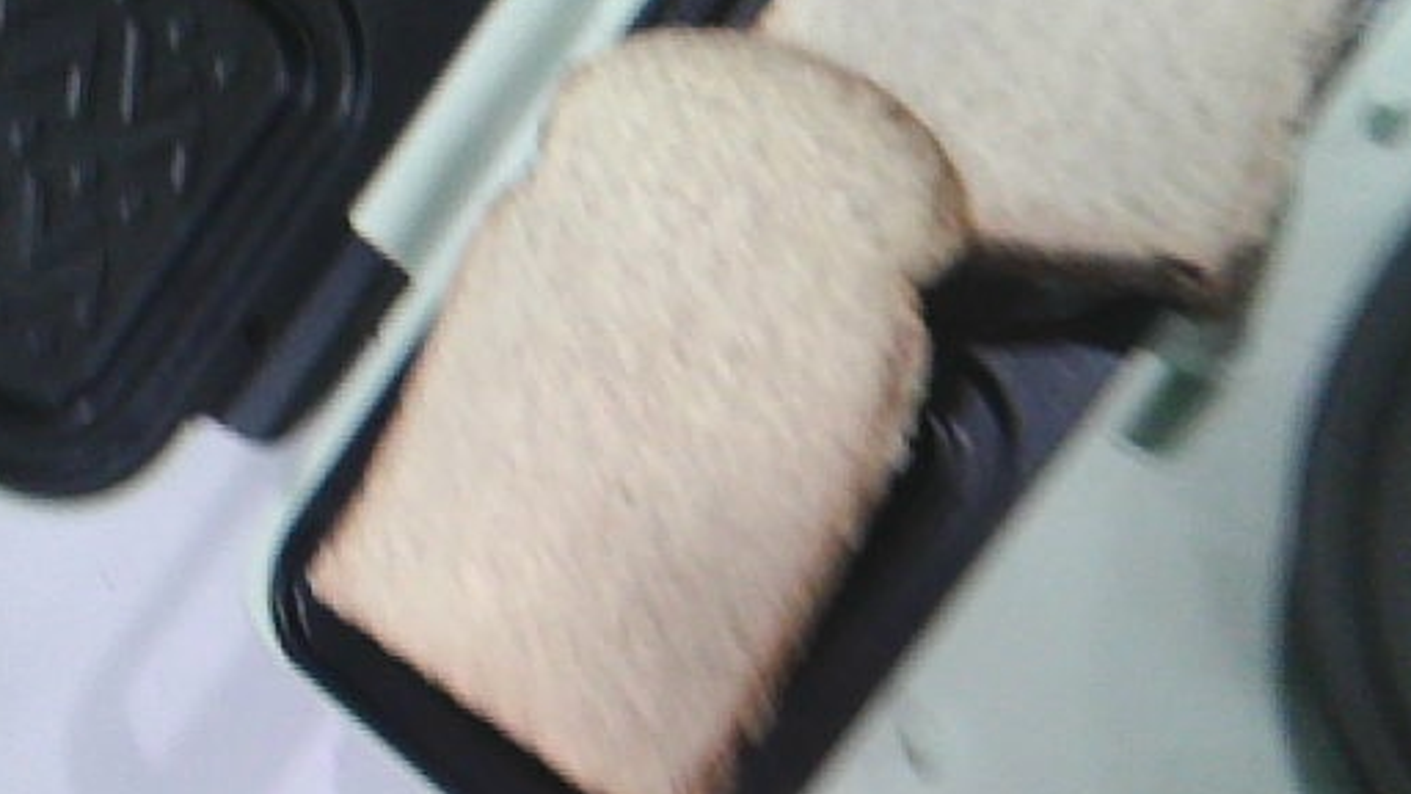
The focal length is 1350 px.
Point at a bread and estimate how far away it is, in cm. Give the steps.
Location: (635, 459)
Opposite edges: (494, 723), (832, 69)
Size in pixels = √((832 - 494)² + (723 - 69)²) = 736 px
Real size ≈ 13.8 cm
Distance = focal length · real size / size in pixels = 1350 · 13.8 / 736 = 25.3 cm
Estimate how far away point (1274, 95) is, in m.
0.224
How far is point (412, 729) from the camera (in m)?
0.277
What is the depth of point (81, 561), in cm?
41.5
